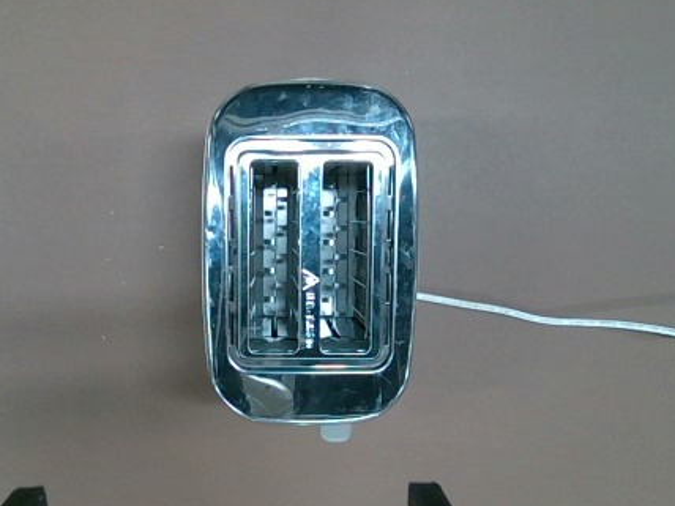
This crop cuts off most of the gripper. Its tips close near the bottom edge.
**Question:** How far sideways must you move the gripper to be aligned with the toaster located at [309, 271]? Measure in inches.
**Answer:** Right 1.7 in.

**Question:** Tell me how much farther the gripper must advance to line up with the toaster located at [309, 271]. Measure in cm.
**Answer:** Approx. 28.1 cm.

